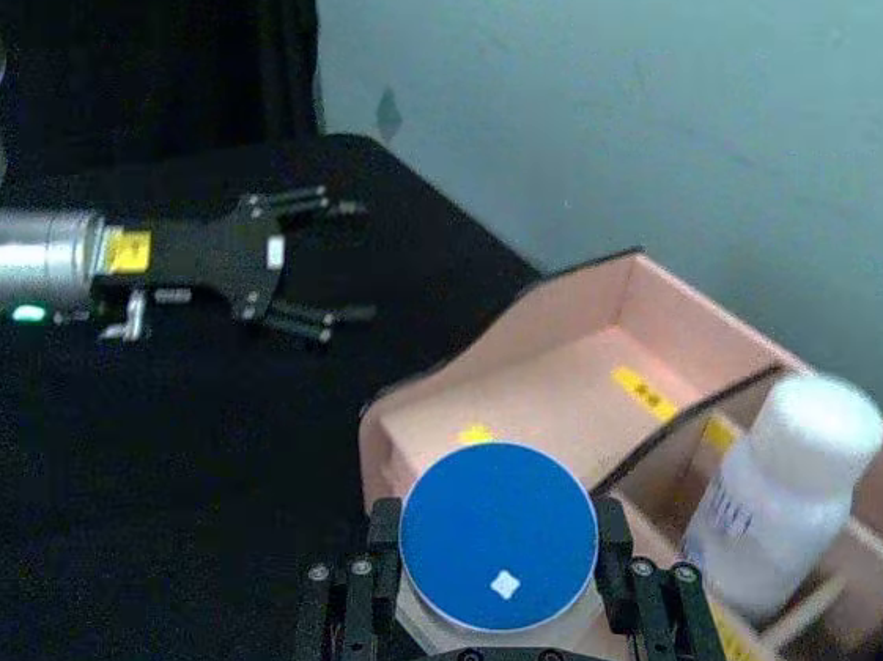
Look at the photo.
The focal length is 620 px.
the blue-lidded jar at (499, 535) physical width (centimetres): 4.7
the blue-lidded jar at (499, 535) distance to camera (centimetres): 14.8
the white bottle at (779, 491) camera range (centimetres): 20.7
